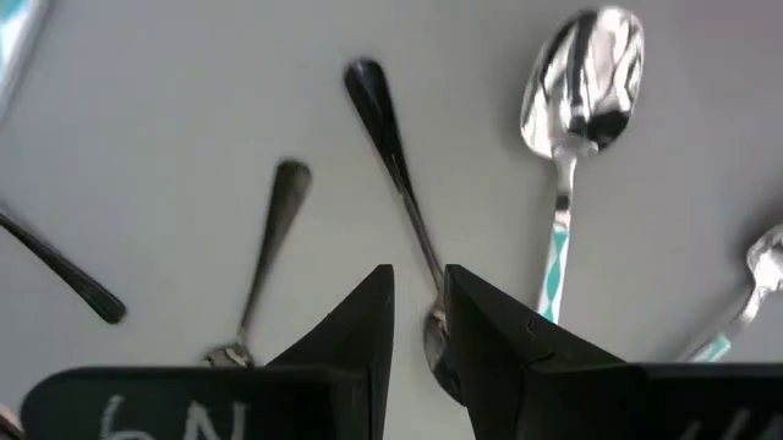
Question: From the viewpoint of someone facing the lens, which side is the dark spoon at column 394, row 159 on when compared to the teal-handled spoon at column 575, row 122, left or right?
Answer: right

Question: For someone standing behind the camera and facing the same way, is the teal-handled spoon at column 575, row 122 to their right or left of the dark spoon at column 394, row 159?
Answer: right

